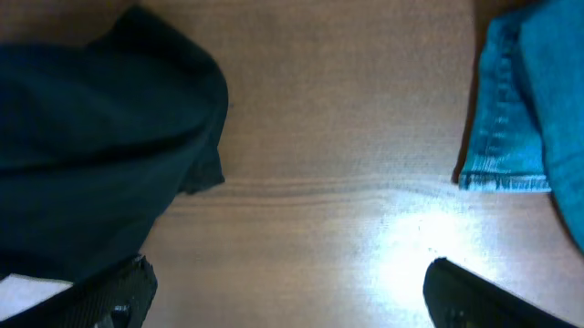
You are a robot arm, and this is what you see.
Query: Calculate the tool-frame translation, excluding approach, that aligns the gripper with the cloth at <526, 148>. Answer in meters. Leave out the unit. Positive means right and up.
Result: (0.201, -0.021)
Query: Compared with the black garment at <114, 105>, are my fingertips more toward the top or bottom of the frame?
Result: Bottom.
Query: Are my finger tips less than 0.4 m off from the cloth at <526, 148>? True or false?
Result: True.
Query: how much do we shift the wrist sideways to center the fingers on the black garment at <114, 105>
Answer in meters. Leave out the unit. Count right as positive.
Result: -0.111
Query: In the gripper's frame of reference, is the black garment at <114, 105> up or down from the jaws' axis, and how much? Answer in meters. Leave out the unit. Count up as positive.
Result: 0.028
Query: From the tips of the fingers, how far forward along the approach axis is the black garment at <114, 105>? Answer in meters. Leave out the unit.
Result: 0.111
